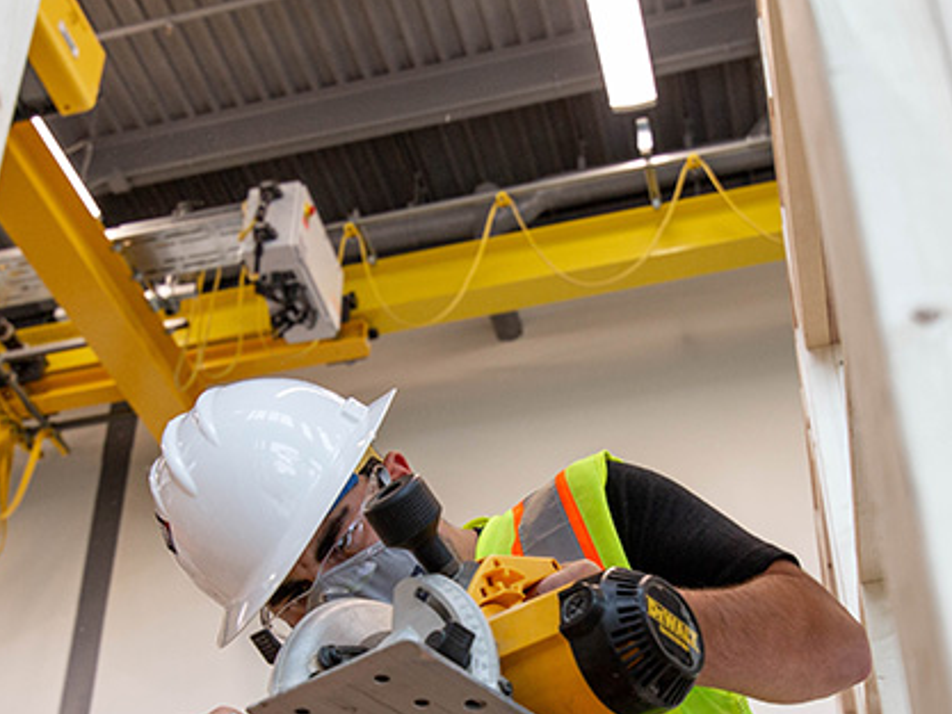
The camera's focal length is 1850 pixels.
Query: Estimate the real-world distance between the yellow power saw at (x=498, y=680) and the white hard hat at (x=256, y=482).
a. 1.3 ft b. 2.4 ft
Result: a.
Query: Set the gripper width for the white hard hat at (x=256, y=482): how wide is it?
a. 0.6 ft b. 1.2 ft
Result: a.
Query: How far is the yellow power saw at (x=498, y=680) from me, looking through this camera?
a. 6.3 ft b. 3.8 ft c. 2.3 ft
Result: b.
